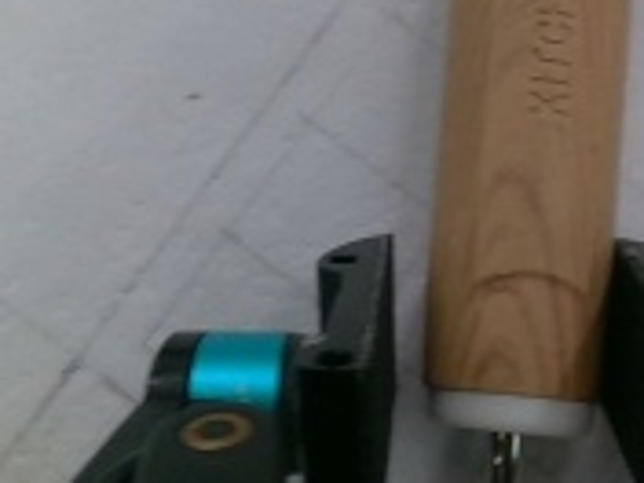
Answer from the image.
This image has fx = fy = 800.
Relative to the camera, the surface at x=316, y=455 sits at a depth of 7.1 centimetres.
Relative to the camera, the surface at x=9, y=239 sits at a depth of 12.0 centimetres.
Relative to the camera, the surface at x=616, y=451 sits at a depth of 10.3 centimetres.
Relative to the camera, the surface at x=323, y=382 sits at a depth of 7.0 centimetres.
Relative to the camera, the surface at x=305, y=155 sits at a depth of 11.5 centimetres.
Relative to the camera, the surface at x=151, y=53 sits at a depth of 12.1 centimetres.
